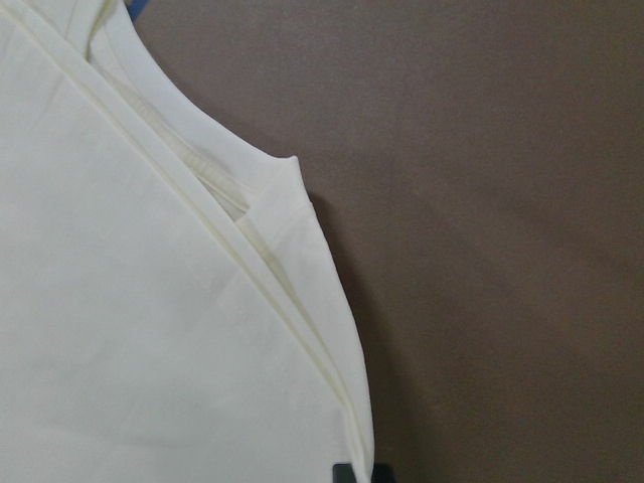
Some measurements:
**In terms of depth, which comes first from the camera: point (204, 97) or point (553, 446)?**
point (553, 446)

**How far away does point (318, 207) sit from the point where this was shot? Report lengths in centimeters. No need to be exact.**
21 cm

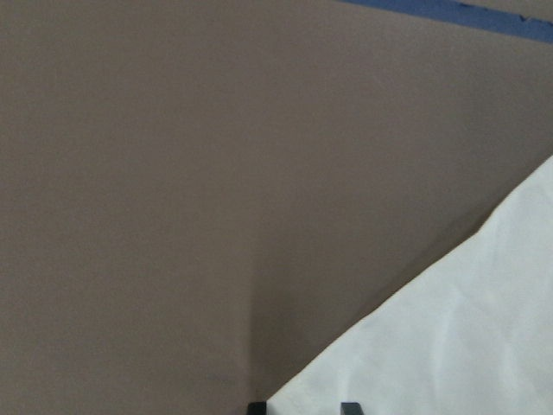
**In terms of depth, which comes first from the camera: point (520, 79) or point (101, 386)?**
point (101, 386)

**How far away does point (411, 111) sit from the point where this was shot? Report lengths in centimeters. No need to be exact.**
17 cm

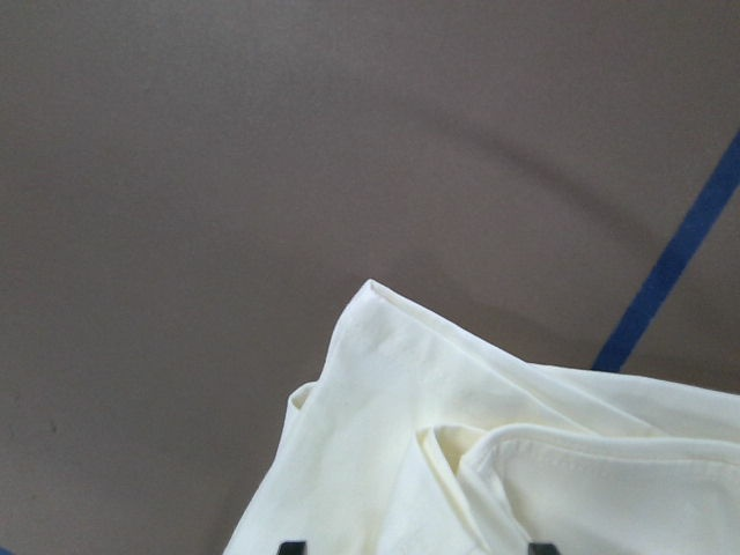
**In terms of depth, which comes first from the camera: point (412, 396) or point (221, 517)?**
point (412, 396)

**How far away does point (419, 42) sit from the point where this was shot? Report lengths in centimeters. No need to be exact.**
19 cm

